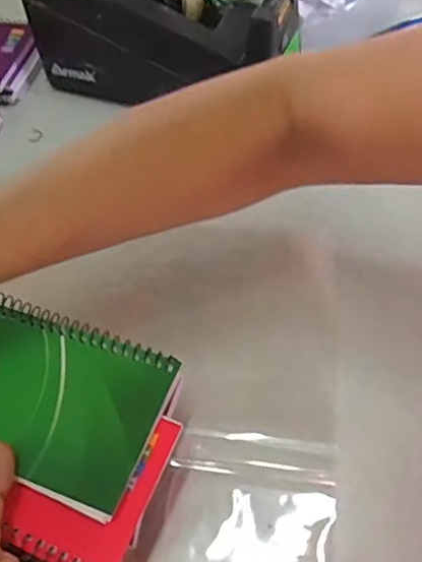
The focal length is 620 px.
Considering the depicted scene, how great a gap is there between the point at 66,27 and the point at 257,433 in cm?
32.4

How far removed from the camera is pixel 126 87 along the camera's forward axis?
487 millimetres

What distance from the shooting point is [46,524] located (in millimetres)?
284

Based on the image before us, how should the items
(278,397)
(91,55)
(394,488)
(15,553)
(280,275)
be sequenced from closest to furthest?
(15,553) < (394,488) < (278,397) < (280,275) < (91,55)

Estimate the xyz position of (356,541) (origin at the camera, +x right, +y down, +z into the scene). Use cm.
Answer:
(7.2, 12.9, 30.9)

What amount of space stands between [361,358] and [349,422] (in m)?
0.04

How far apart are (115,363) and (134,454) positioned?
0.158 ft

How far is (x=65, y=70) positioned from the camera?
1.622 feet

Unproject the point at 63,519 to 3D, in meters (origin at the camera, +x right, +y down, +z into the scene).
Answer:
(-0.068, 0.111, 0.284)

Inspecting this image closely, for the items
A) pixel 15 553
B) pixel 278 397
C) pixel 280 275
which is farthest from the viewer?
pixel 280 275

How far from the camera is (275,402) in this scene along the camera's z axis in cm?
35.7

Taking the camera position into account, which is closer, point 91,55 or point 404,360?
point 404,360

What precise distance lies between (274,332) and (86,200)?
14.7cm

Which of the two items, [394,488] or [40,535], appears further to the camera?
[394,488]

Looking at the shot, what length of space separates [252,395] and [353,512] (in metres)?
0.08

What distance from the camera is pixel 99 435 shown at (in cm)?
30.1

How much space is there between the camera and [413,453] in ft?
1.08

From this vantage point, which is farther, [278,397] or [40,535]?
[278,397]

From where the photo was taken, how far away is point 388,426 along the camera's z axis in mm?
340

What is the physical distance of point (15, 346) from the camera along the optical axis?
1.090ft

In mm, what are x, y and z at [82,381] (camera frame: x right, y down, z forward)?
(-66, 52, 316)

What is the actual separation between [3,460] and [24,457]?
0.51 inches

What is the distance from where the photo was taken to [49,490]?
29.0 centimetres
